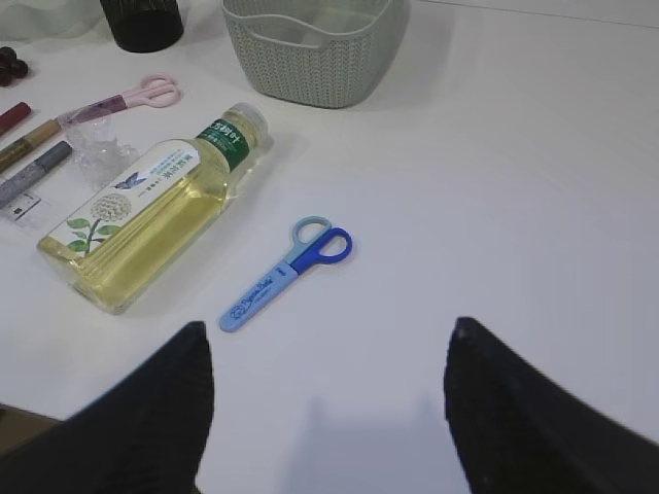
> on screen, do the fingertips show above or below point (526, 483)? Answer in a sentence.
The fingertips appear above point (526, 483) in the image.
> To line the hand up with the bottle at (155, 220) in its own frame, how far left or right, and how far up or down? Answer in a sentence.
Move 120 millimeters to the left and 75 millimeters down.
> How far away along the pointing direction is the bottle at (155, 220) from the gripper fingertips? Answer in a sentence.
I'd say 243 millimeters.
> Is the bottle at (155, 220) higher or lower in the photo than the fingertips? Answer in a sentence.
In the photo, the bottle at (155, 220) appears higher than the fingertips.
